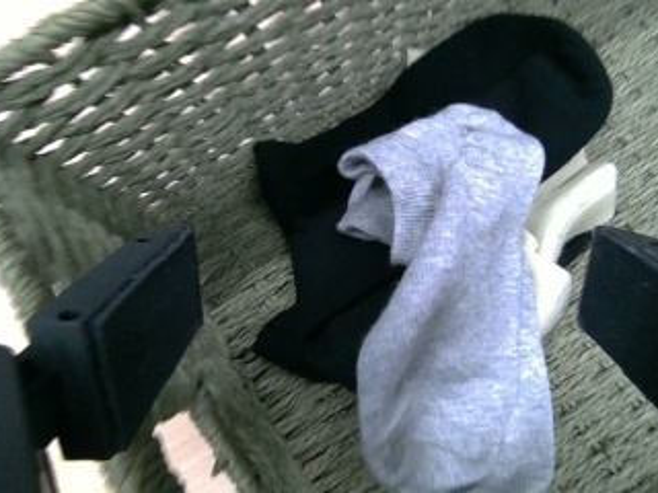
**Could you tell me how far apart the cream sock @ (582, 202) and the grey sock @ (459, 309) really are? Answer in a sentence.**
The 3D distance between the cream sock @ (582, 202) and the grey sock @ (459, 309) comes to 7.5 cm.

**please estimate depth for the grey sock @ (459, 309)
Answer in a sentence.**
The photo places the grey sock @ (459, 309) at a depth of 14.9 cm.

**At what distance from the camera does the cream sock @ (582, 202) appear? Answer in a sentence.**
In camera coordinates, the cream sock @ (582, 202) has a depth of 17.4 cm.

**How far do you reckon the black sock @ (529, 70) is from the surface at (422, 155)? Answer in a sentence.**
Going straight from the black sock @ (529, 70) to the surface at (422, 155) covers 8.0 cm.

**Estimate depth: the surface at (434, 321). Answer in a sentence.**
The z-distance from the camera to the surface at (434, 321) is 14.6 cm.

